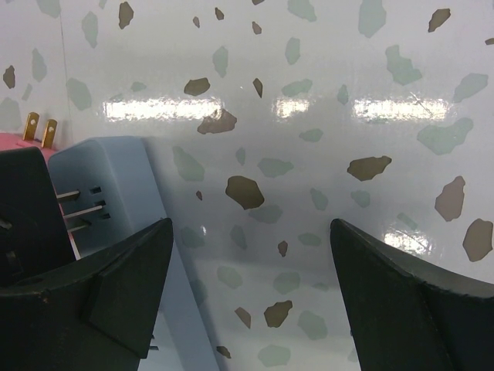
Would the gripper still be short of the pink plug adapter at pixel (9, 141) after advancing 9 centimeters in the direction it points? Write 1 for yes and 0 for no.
0
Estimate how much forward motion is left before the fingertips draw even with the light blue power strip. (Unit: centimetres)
approximately 1.2 centimeters
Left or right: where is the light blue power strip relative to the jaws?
left
